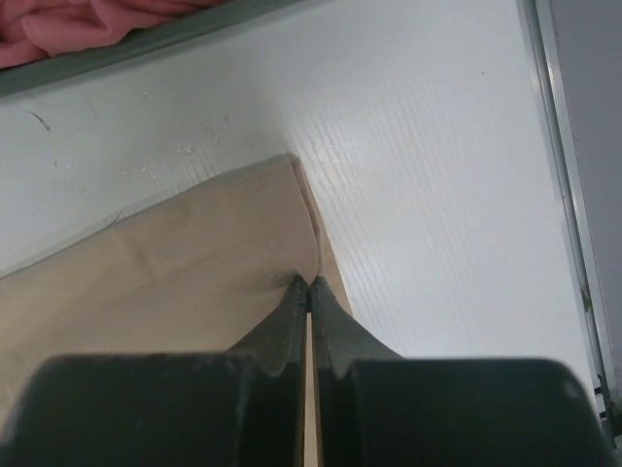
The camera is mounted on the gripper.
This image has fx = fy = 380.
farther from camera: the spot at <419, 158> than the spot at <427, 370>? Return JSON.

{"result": true}

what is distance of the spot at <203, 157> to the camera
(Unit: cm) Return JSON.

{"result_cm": 24.0}

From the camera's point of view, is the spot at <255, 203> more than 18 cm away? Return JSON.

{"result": true}

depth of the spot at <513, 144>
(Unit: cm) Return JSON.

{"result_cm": 26.1}

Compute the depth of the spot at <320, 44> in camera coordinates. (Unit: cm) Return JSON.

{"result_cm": 23.5}

